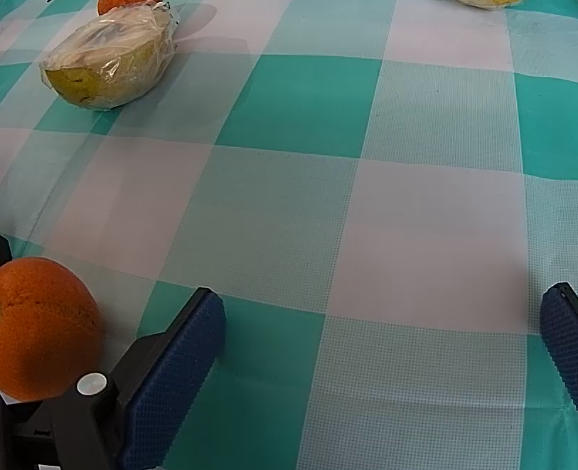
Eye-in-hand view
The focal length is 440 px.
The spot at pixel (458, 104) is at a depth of 155 mm.
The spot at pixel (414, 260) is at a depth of 127 mm.
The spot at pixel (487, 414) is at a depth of 100 mm.
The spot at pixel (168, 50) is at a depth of 174 mm.
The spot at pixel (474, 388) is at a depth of 105 mm.
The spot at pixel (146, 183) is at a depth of 163 mm.
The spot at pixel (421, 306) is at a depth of 120 mm.
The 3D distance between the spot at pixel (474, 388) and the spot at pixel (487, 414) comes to 8 mm.
